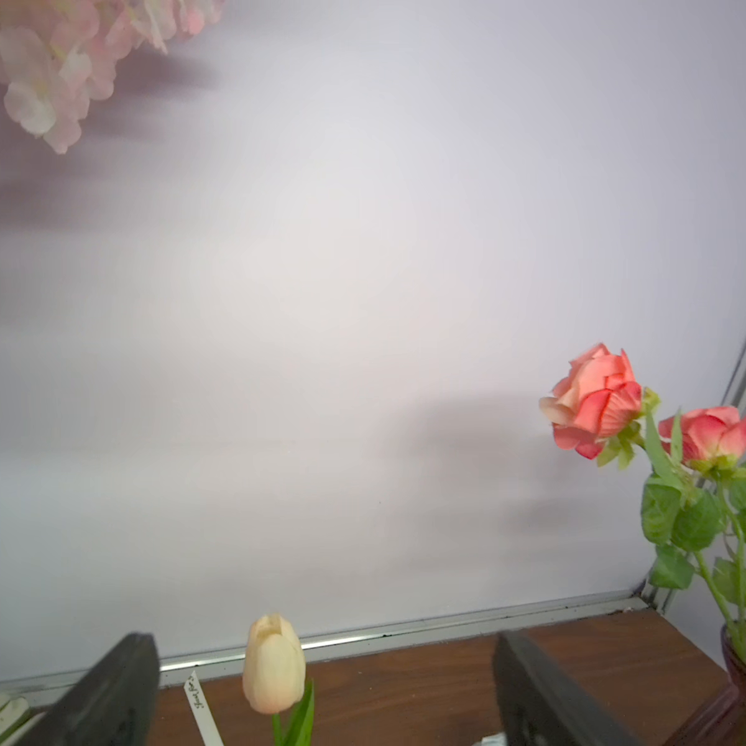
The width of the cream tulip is 32 millimetres.
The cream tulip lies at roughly 217 millimetres from the camera.
